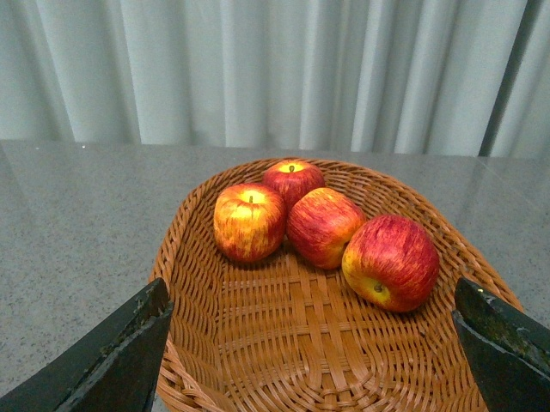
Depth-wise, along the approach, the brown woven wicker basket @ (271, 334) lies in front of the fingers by 9.8 centimeters.
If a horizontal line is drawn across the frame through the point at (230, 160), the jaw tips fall below it.
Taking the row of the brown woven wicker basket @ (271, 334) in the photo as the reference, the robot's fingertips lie above it.
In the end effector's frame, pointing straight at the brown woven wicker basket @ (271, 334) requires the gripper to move down.
